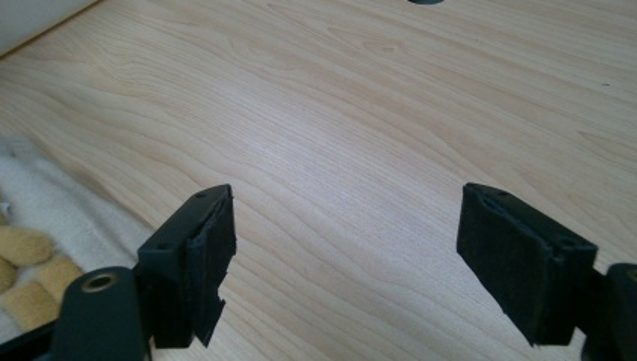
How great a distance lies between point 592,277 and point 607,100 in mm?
255

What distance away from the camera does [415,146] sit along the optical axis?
232mm

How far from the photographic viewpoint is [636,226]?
19.4 cm

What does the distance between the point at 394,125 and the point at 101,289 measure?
0.707 feet

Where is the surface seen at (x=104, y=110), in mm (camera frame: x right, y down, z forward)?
(-178, -58, 270)

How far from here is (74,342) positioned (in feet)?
0.16

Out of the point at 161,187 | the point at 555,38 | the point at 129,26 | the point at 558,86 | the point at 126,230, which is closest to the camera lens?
the point at 126,230

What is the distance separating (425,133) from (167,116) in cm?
20.2

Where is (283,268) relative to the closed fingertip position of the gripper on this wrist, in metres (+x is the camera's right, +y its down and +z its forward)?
(-0.029, 0.046, 0.081)

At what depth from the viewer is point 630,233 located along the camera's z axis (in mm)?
192

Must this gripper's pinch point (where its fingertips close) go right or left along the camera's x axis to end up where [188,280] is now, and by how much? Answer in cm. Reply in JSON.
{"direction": "left", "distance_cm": 3.6}

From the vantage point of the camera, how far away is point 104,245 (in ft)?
0.60

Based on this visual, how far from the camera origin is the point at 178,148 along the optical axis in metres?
0.24

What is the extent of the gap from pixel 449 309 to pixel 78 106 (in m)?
0.32

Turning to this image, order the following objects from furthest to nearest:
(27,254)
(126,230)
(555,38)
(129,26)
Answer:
(129,26)
(555,38)
(126,230)
(27,254)

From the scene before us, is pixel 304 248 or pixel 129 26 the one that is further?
pixel 129 26

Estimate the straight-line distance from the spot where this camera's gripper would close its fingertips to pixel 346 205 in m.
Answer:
0.10

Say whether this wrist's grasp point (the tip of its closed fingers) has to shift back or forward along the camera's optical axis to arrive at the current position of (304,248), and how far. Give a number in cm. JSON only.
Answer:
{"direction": "forward", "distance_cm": 8.6}

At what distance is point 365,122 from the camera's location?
0.25m

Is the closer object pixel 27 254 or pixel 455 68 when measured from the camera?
pixel 27 254

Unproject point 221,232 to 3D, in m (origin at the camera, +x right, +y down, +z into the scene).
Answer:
(-0.025, 0.014, 0.085)

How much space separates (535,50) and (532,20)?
0.04 metres

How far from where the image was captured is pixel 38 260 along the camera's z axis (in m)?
0.17

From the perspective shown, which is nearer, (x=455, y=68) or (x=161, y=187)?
(x=161, y=187)

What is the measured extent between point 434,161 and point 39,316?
24.0cm

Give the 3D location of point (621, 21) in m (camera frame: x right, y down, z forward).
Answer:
(0.265, -0.139, 0.285)

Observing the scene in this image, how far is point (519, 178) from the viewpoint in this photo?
21.5 centimetres
